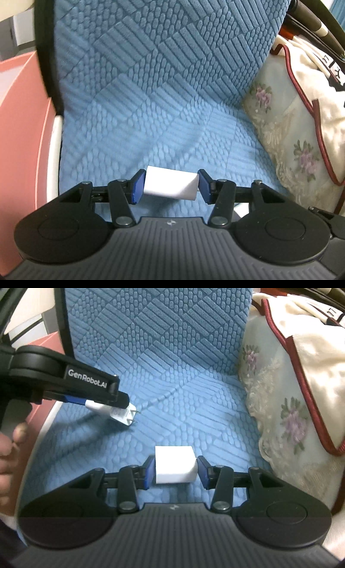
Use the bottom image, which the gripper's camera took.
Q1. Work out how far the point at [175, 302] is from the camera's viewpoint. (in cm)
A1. 22.7 cm

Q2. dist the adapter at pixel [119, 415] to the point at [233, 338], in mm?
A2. 249 mm

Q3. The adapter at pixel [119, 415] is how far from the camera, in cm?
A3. 18.8 cm

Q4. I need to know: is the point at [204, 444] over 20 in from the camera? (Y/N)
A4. N

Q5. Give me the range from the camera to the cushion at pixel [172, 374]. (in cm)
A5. 31.2 cm

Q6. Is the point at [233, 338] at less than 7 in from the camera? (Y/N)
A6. N

